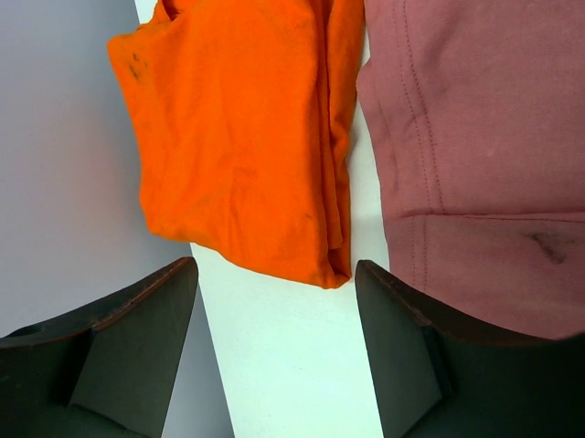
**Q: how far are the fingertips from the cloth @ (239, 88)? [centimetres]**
14.7cm from the fingertips.

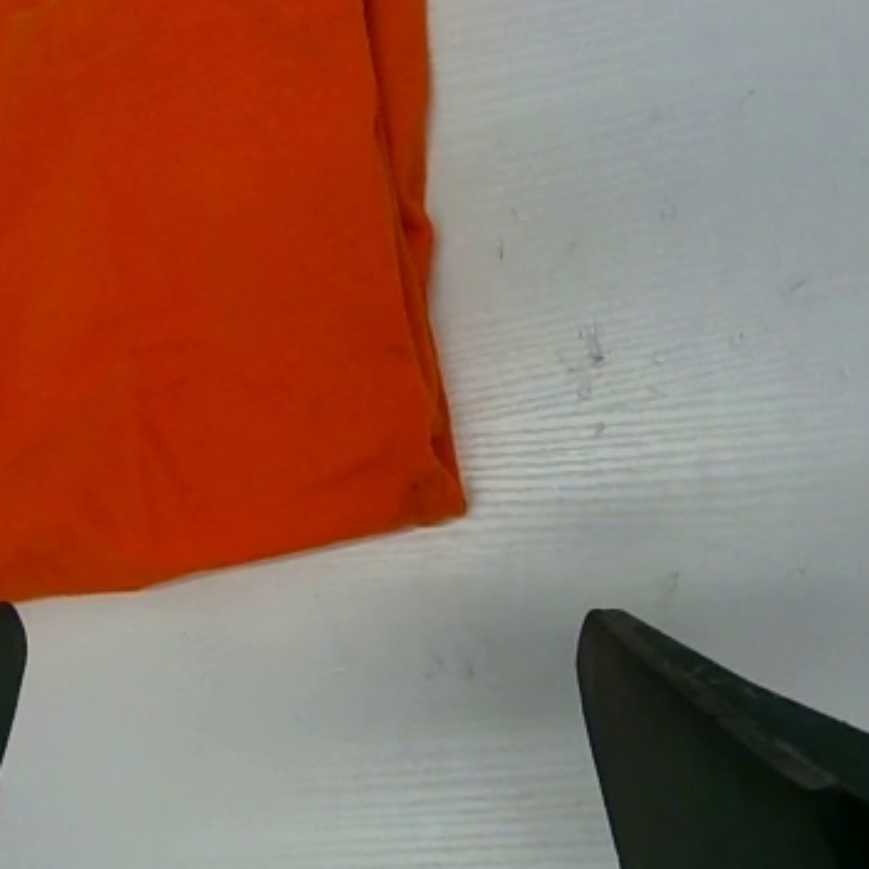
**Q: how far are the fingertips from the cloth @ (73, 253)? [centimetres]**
21.6cm from the fingertips.

